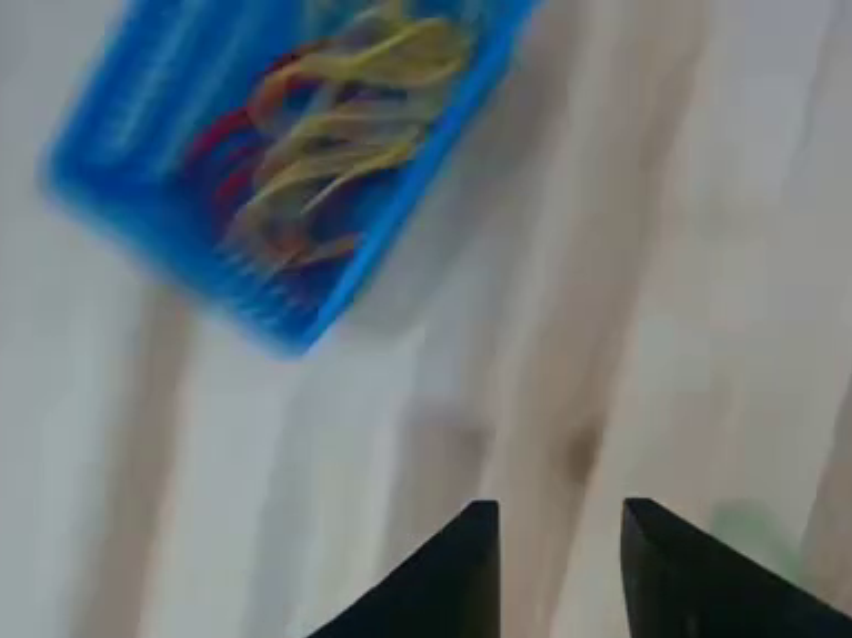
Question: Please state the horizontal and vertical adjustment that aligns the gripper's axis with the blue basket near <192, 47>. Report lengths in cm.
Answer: Left 12.3 centimeters / up 9.0 centimeters.

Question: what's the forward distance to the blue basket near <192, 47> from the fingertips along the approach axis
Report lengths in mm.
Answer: 191 millimeters.

